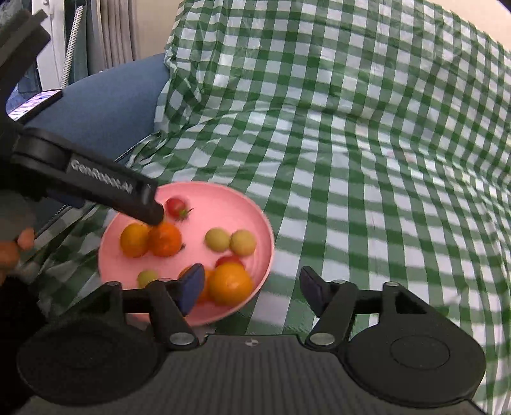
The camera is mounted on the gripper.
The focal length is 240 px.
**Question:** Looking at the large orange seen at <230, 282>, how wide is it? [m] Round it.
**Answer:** approximately 0.04 m

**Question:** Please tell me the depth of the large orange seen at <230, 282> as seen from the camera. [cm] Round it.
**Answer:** approximately 20 cm

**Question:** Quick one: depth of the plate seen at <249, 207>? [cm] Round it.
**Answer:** approximately 30 cm

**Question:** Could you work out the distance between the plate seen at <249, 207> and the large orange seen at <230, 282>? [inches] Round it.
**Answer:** approximately 5 in

